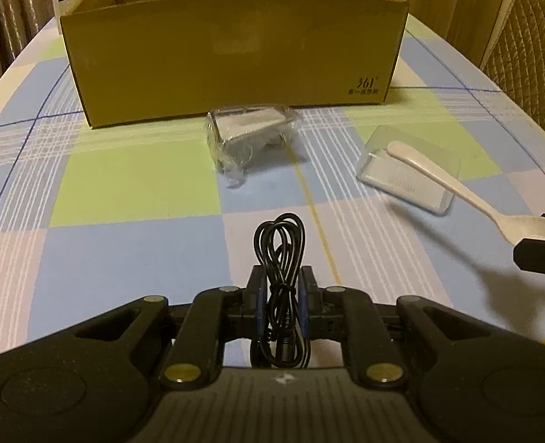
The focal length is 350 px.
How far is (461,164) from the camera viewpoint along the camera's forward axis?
0.318 m

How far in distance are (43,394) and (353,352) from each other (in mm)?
65

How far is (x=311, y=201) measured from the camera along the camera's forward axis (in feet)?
0.907

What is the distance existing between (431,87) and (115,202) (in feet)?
1.365

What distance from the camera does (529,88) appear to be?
683 mm

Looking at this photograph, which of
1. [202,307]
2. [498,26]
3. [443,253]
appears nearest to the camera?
[202,307]

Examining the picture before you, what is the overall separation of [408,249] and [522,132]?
301mm

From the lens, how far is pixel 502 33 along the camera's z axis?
711 mm

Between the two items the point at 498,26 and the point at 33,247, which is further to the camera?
the point at 498,26

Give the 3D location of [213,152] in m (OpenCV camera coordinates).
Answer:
(-0.051, -0.059, 0.287)

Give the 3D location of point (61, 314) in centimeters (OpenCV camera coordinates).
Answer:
(-14.7, 6.7, 19.9)

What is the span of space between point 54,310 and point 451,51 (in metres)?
0.678

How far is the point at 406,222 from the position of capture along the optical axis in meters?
0.268

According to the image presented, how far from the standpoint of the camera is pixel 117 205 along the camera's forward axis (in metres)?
0.262

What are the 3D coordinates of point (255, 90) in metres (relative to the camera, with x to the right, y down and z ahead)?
(-0.017, -0.128, 0.318)

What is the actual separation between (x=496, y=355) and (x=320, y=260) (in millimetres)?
186

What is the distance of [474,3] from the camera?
0.717 m

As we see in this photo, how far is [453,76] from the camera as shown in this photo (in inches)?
17.47

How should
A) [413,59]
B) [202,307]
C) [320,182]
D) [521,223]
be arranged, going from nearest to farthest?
[202,307]
[521,223]
[320,182]
[413,59]

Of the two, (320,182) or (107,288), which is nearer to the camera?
(107,288)

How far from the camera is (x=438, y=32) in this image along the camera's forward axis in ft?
2.640

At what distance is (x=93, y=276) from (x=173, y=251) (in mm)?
63

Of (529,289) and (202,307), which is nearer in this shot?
(202,307)
